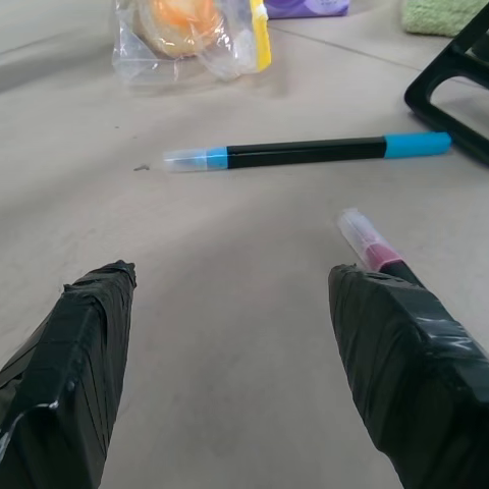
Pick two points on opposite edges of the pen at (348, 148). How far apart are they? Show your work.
Real size ~ 14.8 cm
Edge pixels: (165, 161), (451, 142)
Size in pixels = sqrt((451 - 165)**2 + (161 - 142)**2) = 287 px
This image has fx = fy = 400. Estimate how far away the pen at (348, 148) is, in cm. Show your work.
Depth = focal length * real size / size in pixels = 400 * 14.8 / 287 = 20.6 cm
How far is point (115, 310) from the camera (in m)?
0.085
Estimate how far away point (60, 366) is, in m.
0.061
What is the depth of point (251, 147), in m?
0.214
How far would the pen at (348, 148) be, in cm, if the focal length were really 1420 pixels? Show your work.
Depth = focal length * real size / size in pixels = 1420 * 14.8 / 287 = 73.2 cm
